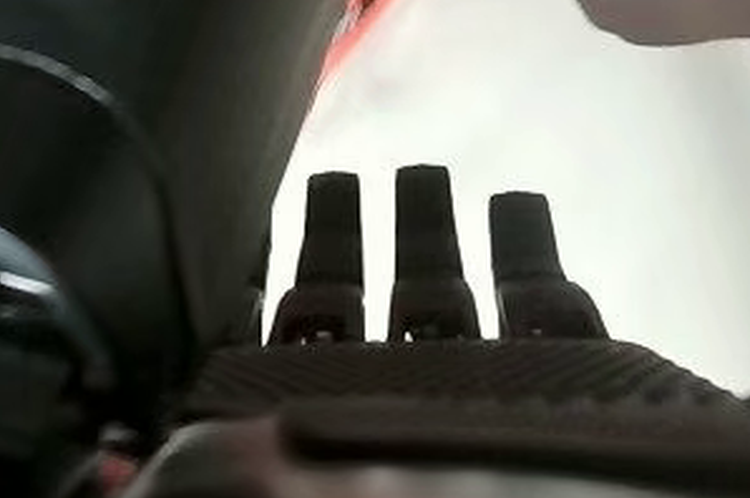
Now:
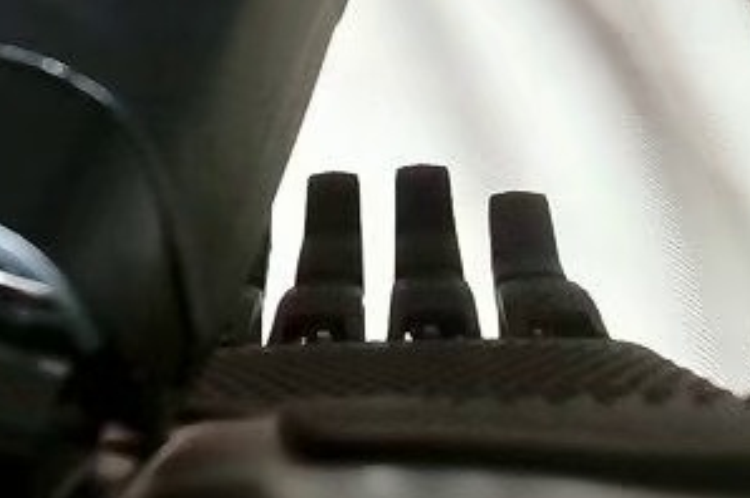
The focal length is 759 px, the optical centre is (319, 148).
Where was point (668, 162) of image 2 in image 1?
out of view
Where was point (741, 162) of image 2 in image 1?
out of view
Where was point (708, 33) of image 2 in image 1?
out of view
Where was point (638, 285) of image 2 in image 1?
out of view
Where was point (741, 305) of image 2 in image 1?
out of view
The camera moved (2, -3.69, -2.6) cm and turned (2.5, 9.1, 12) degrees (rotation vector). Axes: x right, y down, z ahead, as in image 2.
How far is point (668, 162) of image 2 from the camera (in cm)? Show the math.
Same point in image 1: out of view, so can't triangulate
Depth by eye ≈ 33.9 cm
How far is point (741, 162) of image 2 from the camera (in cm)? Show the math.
Same point in image 1: out of view, so can't triangulate
Depth by eye ≈ 35.2 cm
